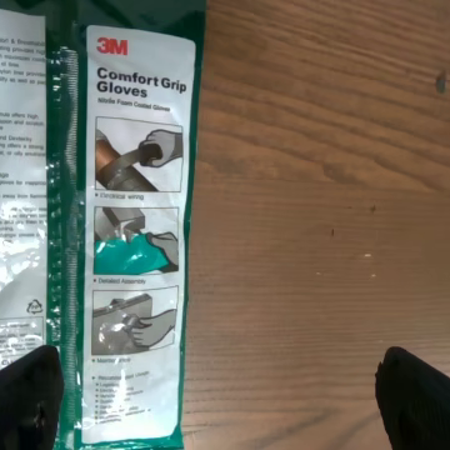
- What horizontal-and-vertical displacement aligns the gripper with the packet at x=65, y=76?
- 0.077 m to the left and 0.049 m up
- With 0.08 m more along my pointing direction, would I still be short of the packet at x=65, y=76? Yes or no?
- yes
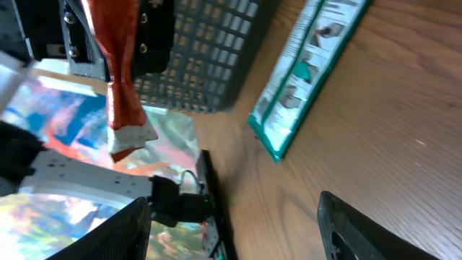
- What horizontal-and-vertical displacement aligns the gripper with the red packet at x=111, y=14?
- 0.054 m to the left and 0.075 m up
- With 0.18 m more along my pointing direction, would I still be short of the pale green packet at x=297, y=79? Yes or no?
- yes
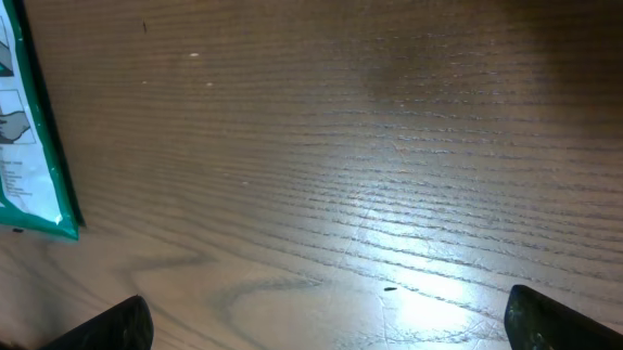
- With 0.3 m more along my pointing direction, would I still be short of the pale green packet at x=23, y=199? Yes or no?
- no
